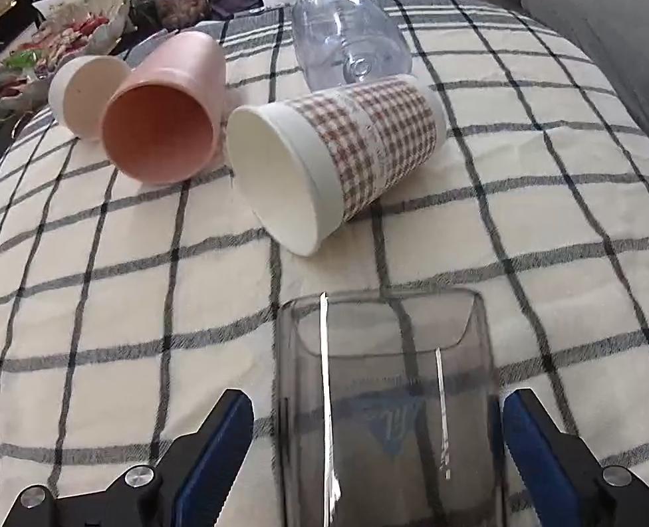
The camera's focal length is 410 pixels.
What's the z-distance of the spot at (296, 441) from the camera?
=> approximately 14.5 cm
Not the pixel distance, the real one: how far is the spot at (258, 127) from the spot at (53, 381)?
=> approximately 16.8 cm
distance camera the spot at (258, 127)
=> approximately 16.2 cm
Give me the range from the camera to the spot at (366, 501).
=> approximately 12.8 cm
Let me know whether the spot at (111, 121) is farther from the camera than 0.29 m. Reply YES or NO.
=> NO
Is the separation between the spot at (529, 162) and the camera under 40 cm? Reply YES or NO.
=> YES
